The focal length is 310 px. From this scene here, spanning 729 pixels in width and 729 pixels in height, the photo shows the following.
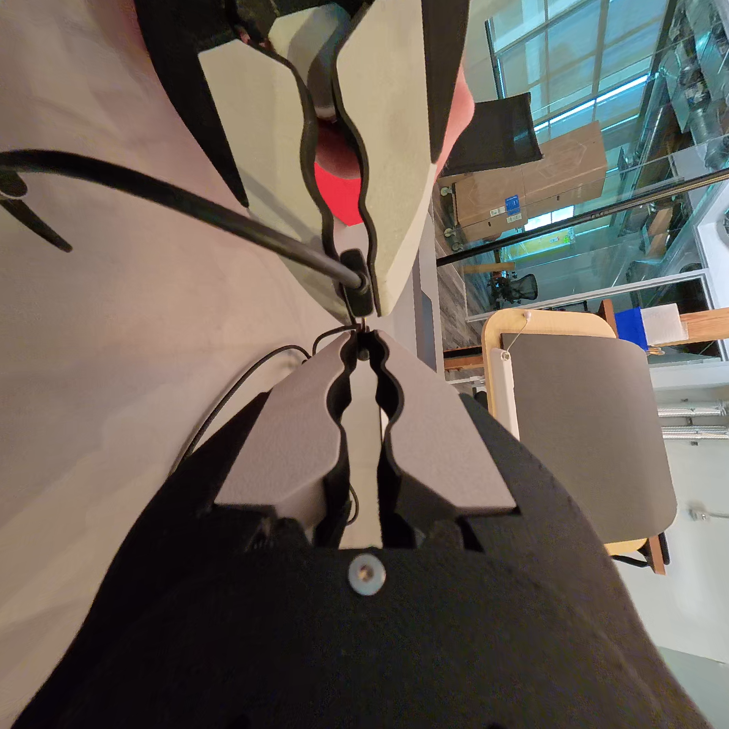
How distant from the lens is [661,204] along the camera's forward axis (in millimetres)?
4089

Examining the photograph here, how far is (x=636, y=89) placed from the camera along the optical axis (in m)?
4.538

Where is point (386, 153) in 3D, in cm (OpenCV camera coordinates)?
(0.7, -6.8, 9.8)

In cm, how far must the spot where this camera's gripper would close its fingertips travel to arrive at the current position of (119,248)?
17.4

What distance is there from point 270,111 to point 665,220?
5886 millimetres

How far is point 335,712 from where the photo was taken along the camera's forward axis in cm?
3.7

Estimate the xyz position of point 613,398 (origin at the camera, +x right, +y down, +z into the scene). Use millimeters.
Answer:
(379, 51, 465)

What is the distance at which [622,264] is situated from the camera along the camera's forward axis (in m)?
4.594

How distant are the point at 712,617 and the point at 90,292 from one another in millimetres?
5369

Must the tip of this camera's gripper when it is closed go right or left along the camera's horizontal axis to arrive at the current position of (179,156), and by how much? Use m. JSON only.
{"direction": "left", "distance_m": 0.145}

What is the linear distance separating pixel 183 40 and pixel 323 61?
0.042 metres

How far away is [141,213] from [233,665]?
10.23 inches

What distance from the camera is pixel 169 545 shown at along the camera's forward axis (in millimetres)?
57

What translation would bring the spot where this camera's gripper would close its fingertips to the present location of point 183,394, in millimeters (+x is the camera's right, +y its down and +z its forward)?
(-130, 36, 66)

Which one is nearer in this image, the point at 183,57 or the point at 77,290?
the point at 183,57

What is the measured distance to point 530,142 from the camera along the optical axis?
106.3 centimetres

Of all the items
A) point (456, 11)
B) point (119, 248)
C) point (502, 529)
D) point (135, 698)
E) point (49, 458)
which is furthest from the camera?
point (119, 248)

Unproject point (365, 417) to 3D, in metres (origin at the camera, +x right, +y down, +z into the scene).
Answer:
(0.001, 0.073, 0.424)

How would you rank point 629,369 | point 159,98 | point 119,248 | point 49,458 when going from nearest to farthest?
point 49,458, point 119,248, point 159,98, point 629,369

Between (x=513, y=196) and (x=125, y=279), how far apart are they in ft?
13.231

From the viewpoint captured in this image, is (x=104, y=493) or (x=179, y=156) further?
(x=179, y=156)

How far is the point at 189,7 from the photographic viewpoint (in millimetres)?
84

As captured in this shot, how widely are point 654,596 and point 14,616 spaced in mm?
5194

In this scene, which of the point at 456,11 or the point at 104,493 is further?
the point at 104,493

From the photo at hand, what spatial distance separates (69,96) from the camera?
18.4 centimetres

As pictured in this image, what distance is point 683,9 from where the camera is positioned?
3.392 metres

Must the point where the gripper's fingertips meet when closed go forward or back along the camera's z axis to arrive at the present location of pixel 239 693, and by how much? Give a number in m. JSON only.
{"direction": "back", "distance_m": 0.114}
